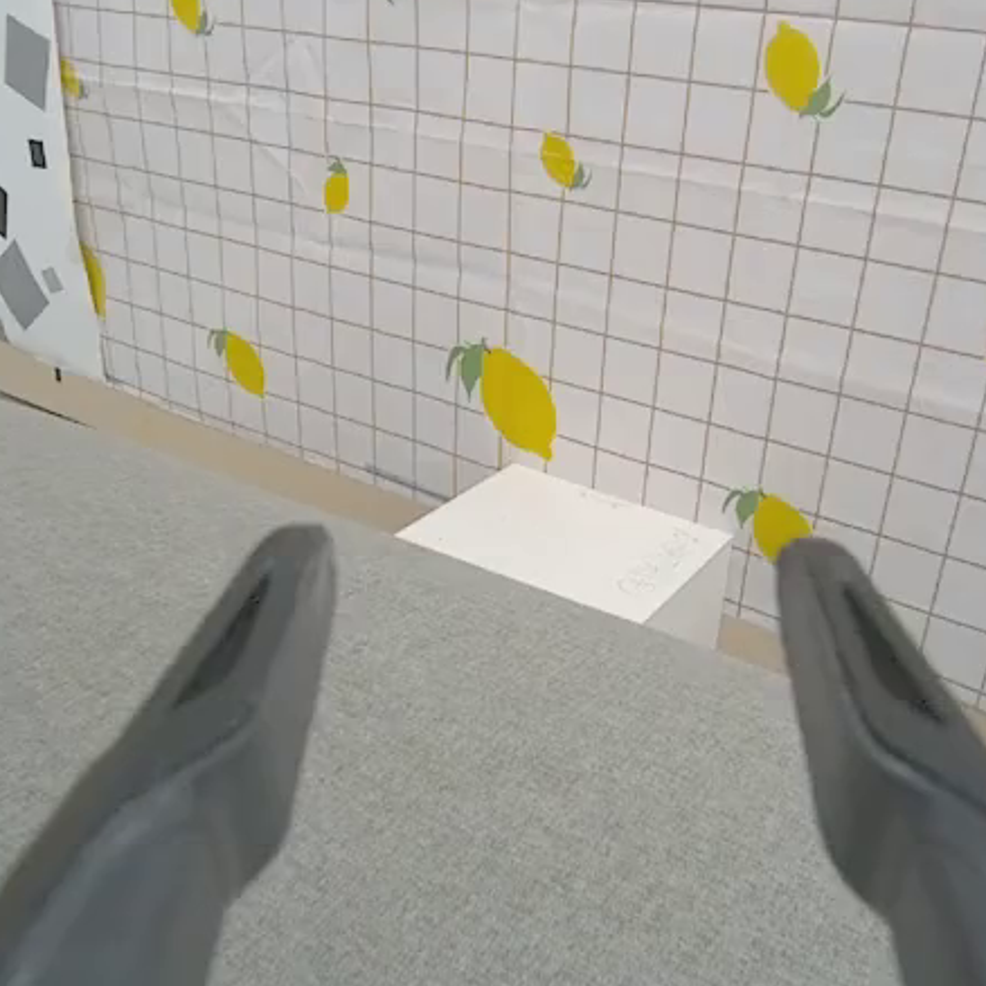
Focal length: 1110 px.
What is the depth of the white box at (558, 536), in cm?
92.0
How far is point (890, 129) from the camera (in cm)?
73.1
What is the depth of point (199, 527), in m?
0.435
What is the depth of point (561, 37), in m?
0.838
